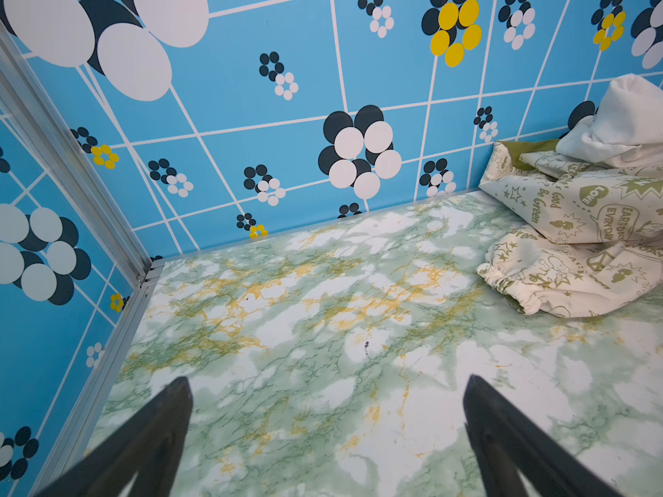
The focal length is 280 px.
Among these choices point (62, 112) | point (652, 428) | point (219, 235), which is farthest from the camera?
point (219, 235)

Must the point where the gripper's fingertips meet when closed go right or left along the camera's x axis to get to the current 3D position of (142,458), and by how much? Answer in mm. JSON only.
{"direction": "left", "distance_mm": 46}

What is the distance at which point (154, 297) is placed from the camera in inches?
18.44

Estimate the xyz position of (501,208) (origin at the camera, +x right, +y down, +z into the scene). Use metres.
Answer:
(0.309, -0.069, 0.514)

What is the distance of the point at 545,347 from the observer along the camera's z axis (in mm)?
322

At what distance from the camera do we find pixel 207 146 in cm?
46.8

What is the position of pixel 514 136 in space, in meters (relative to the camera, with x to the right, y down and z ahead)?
(0.372, -0.215, 0.568)

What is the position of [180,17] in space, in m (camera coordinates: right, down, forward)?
(-0.210, -0.299, 0.362)

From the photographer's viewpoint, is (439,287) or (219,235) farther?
(219,235)

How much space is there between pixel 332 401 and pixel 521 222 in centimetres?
41.1

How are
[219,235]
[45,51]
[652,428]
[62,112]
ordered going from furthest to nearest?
1. [219,235]
2. [62,112]
3. [45,51]
4. [652,428]

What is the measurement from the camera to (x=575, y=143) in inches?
18.24

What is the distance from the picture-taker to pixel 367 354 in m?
0.34

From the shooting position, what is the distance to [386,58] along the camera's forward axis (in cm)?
44.4

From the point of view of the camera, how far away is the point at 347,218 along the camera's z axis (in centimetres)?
57.1

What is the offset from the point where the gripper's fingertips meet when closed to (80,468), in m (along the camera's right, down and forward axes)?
(-0.049, -0.003, -0.038)

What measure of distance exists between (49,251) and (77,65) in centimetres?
24.9

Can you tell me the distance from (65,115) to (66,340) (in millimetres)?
313

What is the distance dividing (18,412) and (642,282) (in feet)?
2.42

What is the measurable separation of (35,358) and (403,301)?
1.571 ft

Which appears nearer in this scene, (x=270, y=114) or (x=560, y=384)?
(x=560, y=384)

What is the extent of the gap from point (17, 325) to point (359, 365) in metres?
0.41

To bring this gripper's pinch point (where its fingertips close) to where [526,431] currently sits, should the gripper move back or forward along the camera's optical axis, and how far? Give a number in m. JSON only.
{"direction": "back", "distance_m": 0.024}

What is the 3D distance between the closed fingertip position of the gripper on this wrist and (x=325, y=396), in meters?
0.24

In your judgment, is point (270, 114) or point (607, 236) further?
point (270, 114)

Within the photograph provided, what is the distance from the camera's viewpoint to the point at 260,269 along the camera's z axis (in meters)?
0.48

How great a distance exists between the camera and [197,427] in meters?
0.31
